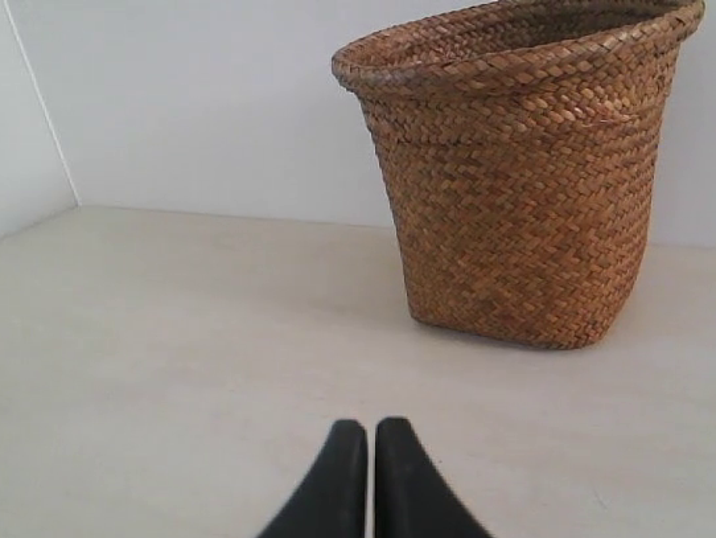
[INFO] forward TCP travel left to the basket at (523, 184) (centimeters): 33.2
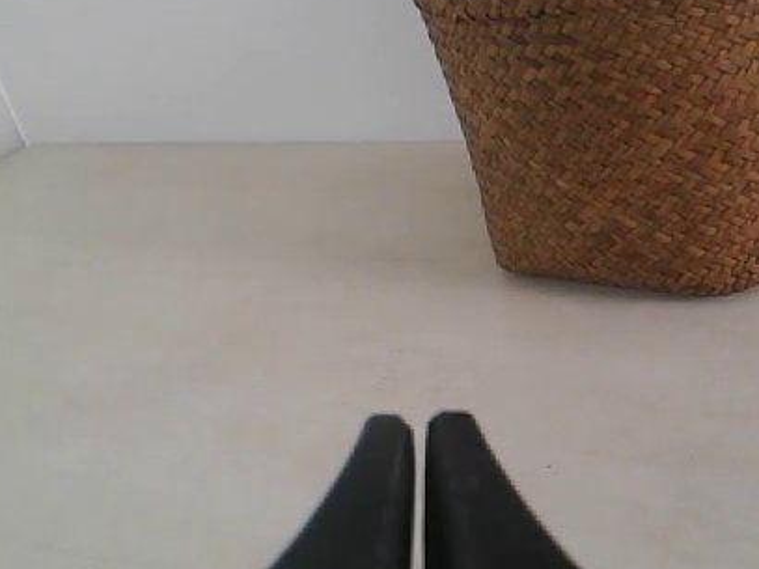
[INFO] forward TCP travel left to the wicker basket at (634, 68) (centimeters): 33.3
